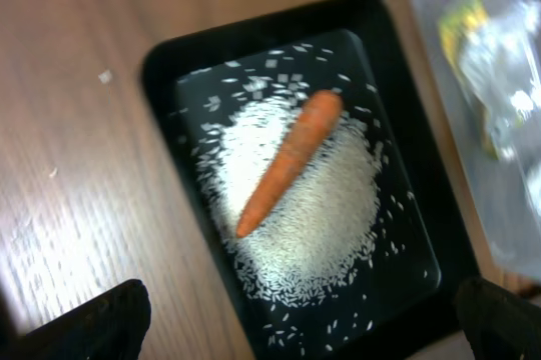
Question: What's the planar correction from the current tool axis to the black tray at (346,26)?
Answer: Go 38 mm to the right and 69 mm up.

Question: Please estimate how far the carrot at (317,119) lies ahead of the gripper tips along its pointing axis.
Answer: 164 mm along the approach axis.

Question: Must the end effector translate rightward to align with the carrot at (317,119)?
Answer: yes

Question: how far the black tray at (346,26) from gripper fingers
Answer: Close to 242 mm.

